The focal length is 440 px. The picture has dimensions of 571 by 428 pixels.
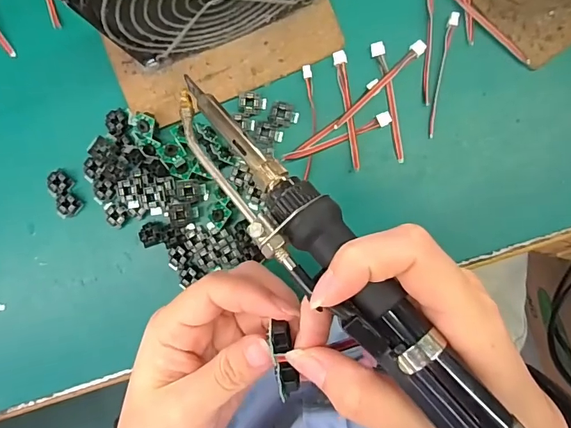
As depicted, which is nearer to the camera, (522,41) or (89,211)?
(522,41)

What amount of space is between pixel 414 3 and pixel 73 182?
0.252 m

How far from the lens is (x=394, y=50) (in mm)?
275

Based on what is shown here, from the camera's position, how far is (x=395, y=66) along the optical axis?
0.275 meters

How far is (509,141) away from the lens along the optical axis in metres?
0.276

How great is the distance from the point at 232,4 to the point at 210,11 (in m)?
0.012

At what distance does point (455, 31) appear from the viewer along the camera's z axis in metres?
0.270

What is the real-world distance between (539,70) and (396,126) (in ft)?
0.305

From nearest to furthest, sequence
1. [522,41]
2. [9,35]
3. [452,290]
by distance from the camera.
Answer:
[452,290] → [522,41] → [9,35]

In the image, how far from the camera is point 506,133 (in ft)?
0.903

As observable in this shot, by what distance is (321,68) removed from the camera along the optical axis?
0.921 feet

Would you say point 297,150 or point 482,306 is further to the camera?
point 297,150

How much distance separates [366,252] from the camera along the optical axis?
0.465 ft

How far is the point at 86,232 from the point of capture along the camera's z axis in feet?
0.982

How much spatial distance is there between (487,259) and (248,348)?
17.5cm

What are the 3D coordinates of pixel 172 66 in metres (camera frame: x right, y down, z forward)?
(-0.074, -0.096, 0.284)

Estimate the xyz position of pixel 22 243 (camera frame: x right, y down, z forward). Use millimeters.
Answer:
(-184, 21, 304)

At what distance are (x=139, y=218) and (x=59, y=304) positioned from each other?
87mm

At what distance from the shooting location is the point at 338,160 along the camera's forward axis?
0.284 meters

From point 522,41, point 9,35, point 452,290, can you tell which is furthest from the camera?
point 9,35

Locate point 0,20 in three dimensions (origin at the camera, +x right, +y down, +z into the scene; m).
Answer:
(-0.194, -0.131, 0.297)

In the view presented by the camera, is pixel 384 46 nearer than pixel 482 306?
No

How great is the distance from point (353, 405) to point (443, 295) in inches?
1.98
